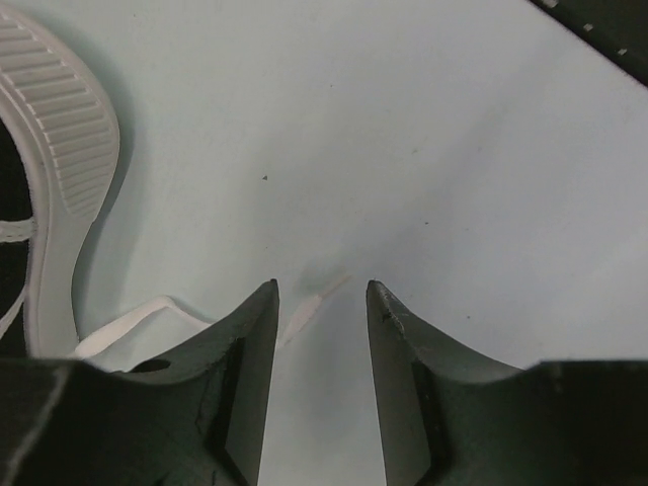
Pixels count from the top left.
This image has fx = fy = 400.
Input: The surface at (471, 317) from the surface at (575, 32), distance? [centimetres]
Output: 11.2cm.
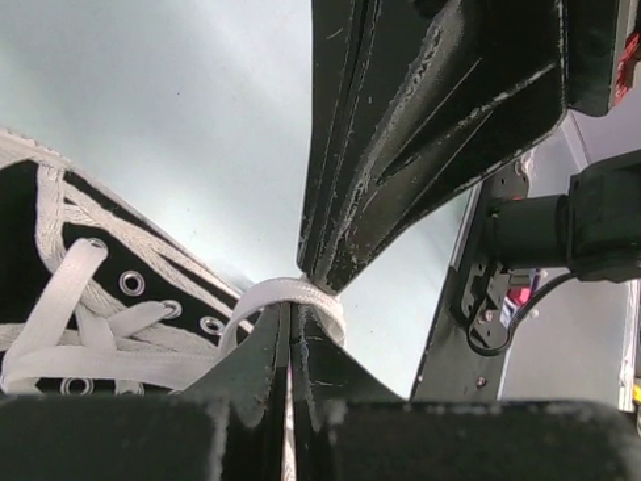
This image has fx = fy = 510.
Input: The surface at (363, 225) from the surface at (540, 180), distance? [centimetres]
Output: 51.2cm.
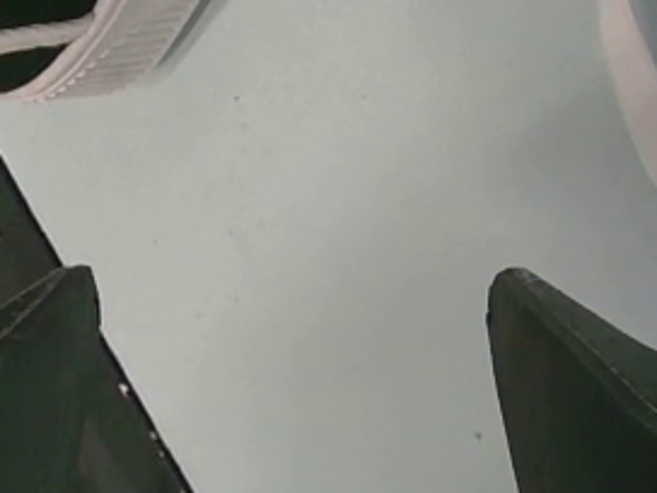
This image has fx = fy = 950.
Input: The surface at (233, 438) from the surface at (530, 10), distance? [centimetres]
Output: 18.7cm.
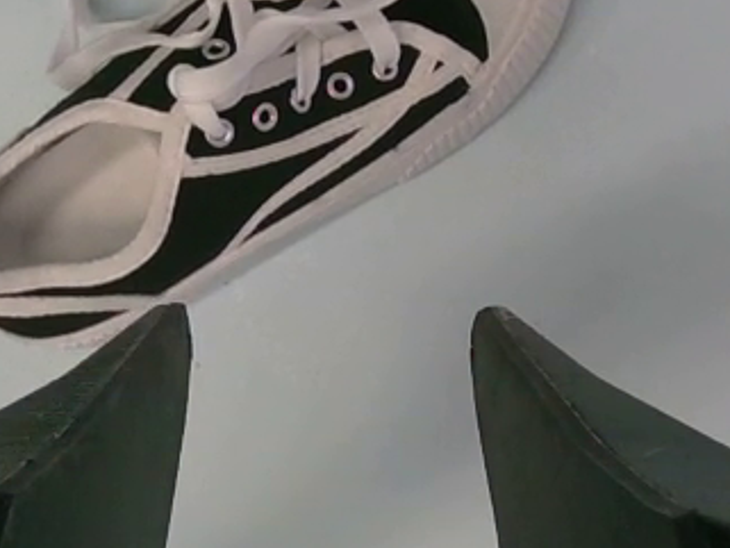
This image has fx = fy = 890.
Input: The surface at (455, 37) from the surface at (103, 276), distance? [centimetres]
Output: 13.6cm.
